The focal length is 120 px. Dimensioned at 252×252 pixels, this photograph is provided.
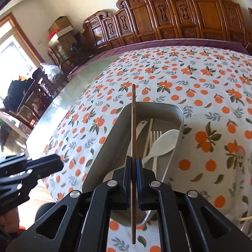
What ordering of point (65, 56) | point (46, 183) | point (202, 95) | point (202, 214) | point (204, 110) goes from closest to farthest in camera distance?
1. point (202, 214)
2. point (204, 110)
3. point (202, 95)
4. point (46, 183)
5. point (65, 56)

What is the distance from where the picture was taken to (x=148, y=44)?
0.940 metres

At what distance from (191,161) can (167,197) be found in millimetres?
145

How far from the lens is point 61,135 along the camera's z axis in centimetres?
39.9

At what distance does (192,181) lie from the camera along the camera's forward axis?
0.158 metres

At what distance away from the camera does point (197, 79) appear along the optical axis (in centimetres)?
28.4

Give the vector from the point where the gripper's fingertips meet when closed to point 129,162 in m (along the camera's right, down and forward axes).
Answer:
(-0.006, -0.009, -0.021)

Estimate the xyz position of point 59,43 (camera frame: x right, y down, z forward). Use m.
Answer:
(-1.032, -1.264, 1.283)

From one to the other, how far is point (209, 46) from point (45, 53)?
2285 mm

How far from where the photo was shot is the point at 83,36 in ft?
4.726

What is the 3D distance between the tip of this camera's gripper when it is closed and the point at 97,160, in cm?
9.8

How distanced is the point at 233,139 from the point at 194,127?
8.8cm

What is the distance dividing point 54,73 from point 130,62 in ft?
5.089

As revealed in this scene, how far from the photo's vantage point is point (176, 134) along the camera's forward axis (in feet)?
0.620

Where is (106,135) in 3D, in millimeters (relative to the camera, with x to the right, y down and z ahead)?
(-49, 23, 297)

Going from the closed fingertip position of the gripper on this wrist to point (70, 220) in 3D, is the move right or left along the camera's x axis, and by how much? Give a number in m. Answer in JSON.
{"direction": "left", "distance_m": 0.041}

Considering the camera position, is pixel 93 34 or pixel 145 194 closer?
pixel 145 194

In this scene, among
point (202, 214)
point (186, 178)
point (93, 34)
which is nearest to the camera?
point (202, 214)

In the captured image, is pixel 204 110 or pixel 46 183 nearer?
pixel 204 110

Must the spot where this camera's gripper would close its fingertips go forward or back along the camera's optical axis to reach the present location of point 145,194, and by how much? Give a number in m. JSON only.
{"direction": "back", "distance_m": 0.056}

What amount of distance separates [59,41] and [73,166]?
1.928 m

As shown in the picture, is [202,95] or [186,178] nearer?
[186,178]

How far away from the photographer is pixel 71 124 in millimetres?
407

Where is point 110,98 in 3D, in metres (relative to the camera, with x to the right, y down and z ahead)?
(-0.050, -0.088, 0.386)

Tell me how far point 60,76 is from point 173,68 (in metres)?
1.724

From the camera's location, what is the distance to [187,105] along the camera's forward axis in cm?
24.9

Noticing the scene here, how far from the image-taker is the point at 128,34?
1.116 meters
